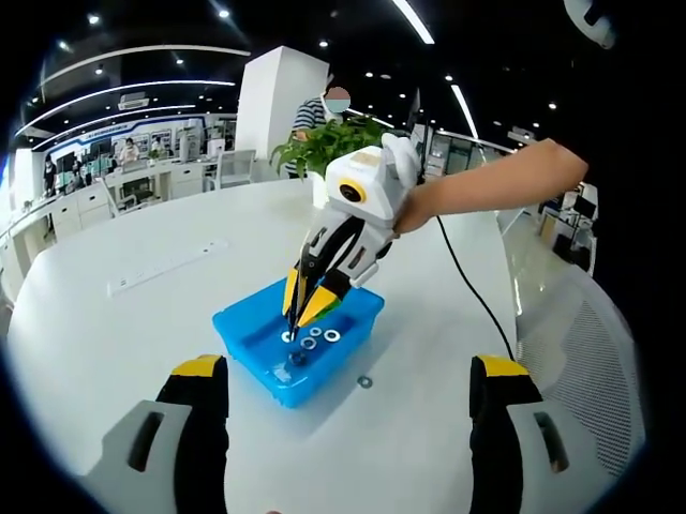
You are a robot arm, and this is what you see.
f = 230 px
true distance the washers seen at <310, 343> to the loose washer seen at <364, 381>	3.1 inches
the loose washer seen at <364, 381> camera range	8.5 inches
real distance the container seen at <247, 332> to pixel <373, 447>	7.4 inches
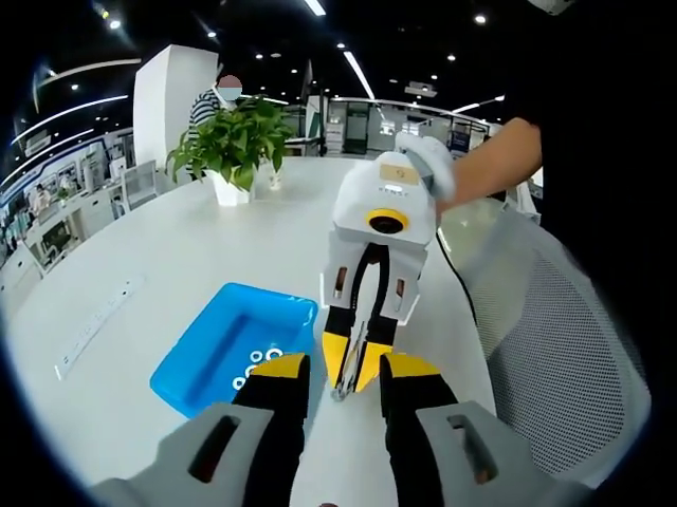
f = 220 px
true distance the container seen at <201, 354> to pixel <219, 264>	8.3 inches
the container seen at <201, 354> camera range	7.5 inches
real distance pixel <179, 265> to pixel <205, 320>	9.0 inches
